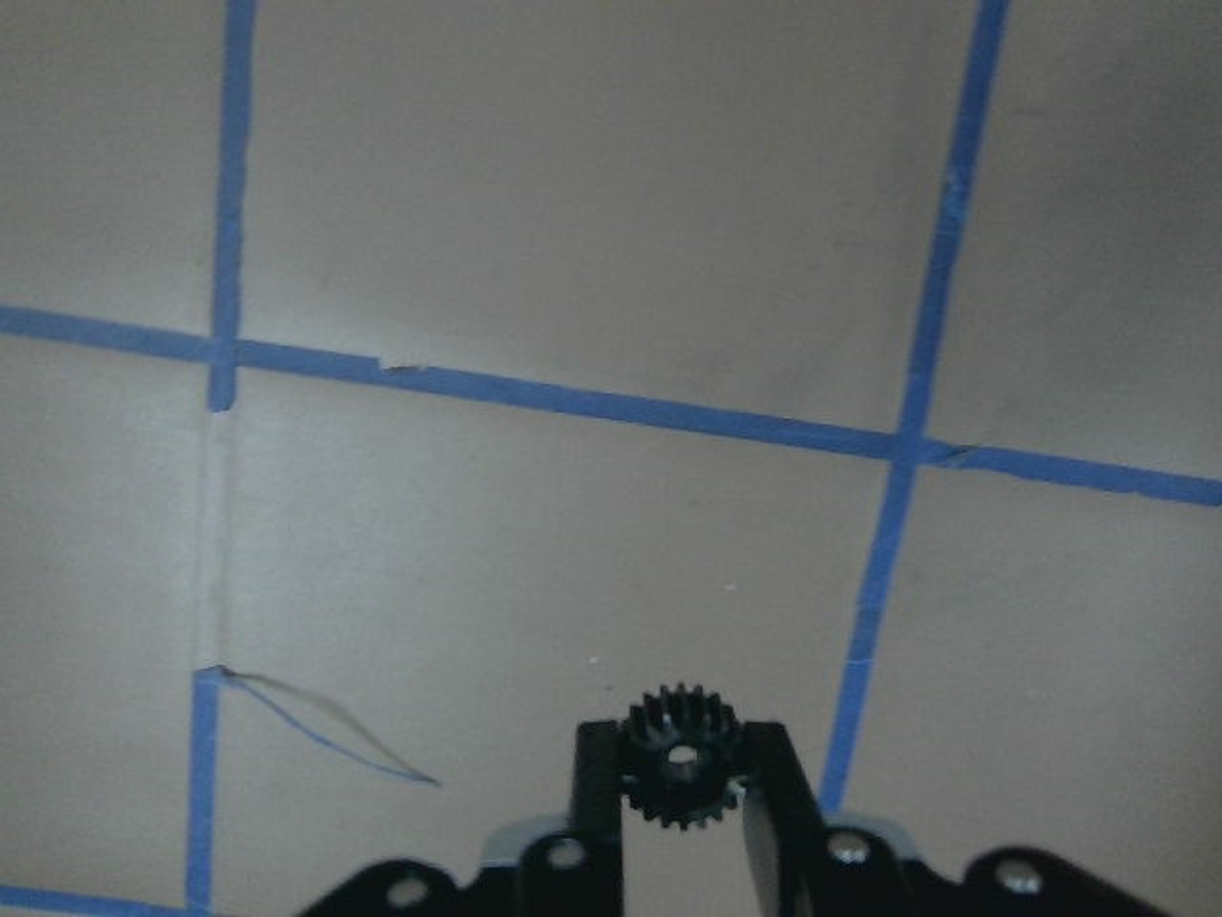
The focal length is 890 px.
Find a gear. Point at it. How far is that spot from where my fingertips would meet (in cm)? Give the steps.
Where the fingertips would meet: at (680, 778), depth ≈ 16.0 cm
Gear: at (669, 755), depth ≈ 14.2 cm
Ahead = object depth - fingertip depth = 14.2 - 16.0 = -1.8 cm
Right of the fingertips ≈ -0.3 cm
Down from the fingertips ≈ -1.0 cm
Straight-line distance = √(ahead² + right² + down²) = √((-1.8)² + (-0.3)² + (-1.0)²) = 2.1 cm
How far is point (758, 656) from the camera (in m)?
0.340
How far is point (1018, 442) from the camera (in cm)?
32.2
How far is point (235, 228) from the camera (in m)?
0.304
